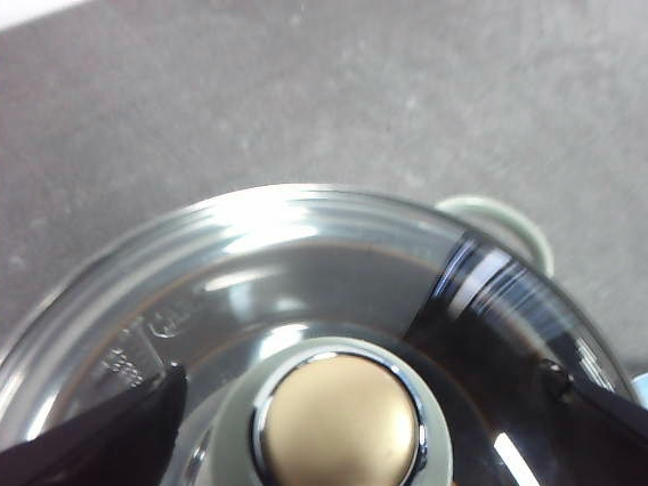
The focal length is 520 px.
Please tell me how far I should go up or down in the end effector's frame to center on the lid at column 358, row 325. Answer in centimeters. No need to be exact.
4 centimeters down
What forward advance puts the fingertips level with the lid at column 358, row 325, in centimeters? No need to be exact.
11 centimeters
